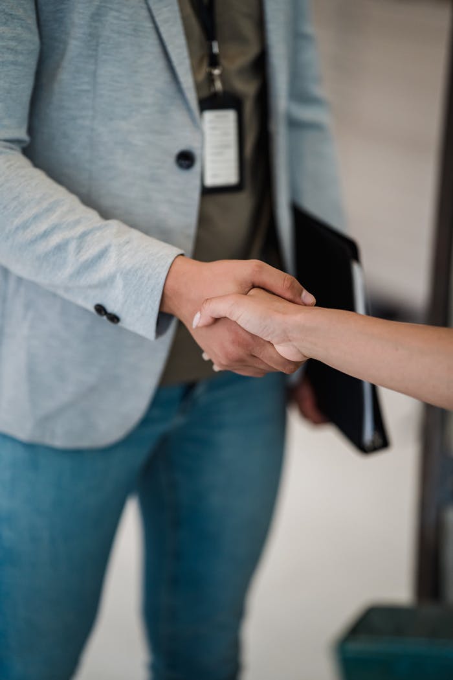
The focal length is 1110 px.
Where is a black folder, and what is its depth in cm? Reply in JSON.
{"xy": [338, 293], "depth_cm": 133.1}
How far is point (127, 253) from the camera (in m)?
1.167
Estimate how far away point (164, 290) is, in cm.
117.9
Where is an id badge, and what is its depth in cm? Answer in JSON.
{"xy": [222, 144], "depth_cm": 131.8}
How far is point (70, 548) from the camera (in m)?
1.327
